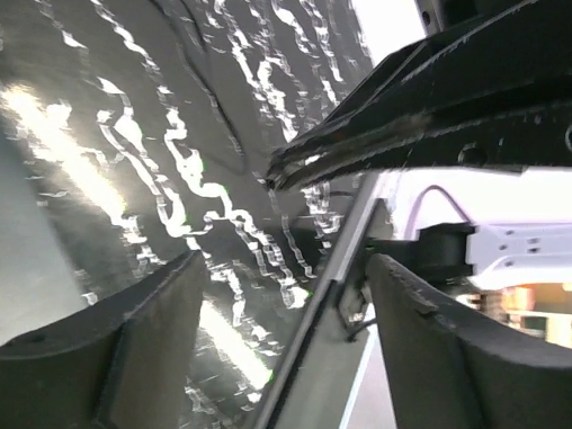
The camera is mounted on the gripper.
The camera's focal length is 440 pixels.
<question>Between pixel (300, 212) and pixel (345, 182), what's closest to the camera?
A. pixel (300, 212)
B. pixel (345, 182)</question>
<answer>A</answer>
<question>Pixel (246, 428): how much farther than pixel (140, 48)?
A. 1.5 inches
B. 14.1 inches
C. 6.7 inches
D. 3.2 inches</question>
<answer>D</answer>
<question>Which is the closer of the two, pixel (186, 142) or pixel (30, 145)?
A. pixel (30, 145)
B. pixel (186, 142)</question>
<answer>A</answer>
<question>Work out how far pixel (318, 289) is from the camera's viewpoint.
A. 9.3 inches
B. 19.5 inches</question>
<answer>B</answer>
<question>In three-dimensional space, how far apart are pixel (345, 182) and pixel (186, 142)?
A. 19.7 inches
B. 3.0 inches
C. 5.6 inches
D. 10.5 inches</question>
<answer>D</answer>
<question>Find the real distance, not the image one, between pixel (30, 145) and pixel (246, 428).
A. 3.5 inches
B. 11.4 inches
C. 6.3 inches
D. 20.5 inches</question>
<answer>B</answer>
